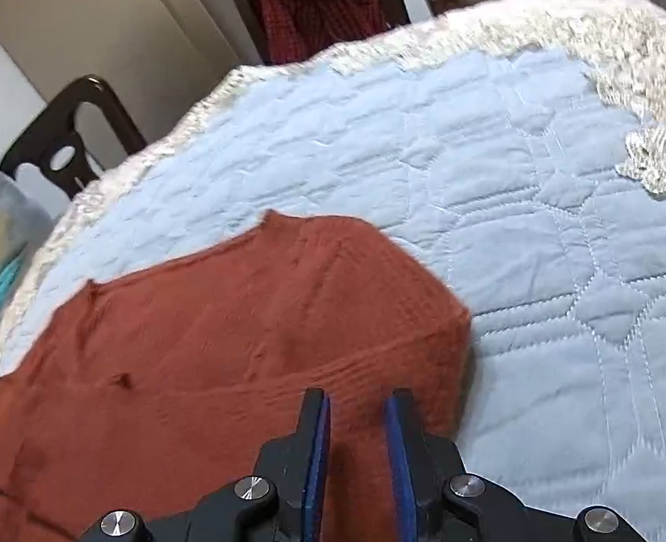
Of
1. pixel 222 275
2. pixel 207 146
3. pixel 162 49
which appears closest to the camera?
pixel 222 275

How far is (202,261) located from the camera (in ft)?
0.84

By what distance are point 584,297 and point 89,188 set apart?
73.4 centimetres

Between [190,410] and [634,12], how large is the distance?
0.40m

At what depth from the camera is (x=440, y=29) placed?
352mm

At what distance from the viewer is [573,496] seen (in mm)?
93

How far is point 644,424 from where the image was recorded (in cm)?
9.4

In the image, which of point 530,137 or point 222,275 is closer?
point 530,137

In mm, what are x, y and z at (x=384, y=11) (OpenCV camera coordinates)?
(100, -542, 797)

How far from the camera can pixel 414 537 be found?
6.7cm

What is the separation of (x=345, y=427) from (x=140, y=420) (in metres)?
0.11

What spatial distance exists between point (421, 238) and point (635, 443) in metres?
0.12

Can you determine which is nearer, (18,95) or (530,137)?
(530,137)

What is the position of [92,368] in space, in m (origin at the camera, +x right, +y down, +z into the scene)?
(-0.152, 0.059, 0.241)

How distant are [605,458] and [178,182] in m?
0.38

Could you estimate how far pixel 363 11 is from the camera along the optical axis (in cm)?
78.8

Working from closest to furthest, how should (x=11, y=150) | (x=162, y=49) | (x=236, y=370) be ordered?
(x=236, y=370) < (x=11, y=150) < (x=162, y=49)

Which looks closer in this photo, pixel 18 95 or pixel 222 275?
pixel 222 275

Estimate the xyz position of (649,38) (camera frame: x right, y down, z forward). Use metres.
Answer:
(0.204, -0.156, 0.201)

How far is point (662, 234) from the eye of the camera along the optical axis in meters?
0.12

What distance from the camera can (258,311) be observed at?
0.632ft

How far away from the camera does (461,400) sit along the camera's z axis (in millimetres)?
130

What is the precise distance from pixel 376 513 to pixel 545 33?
0.32 metres
